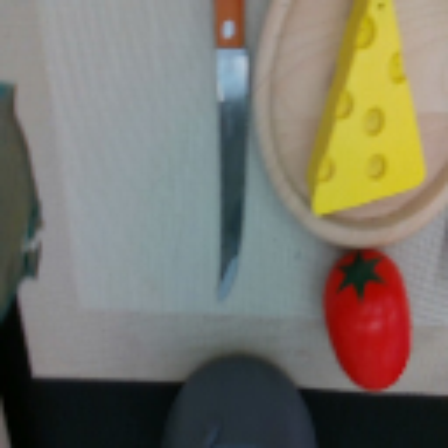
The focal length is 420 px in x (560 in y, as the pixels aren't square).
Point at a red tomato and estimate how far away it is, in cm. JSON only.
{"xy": [369, 316], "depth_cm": 24.9}
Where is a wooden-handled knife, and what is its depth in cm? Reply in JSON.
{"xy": [229, 159], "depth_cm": 25.3}
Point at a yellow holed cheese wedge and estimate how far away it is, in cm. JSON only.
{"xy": [369, 113], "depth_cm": 22.2}
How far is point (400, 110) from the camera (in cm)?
21.8
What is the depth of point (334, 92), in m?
0.231
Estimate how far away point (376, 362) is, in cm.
25.2
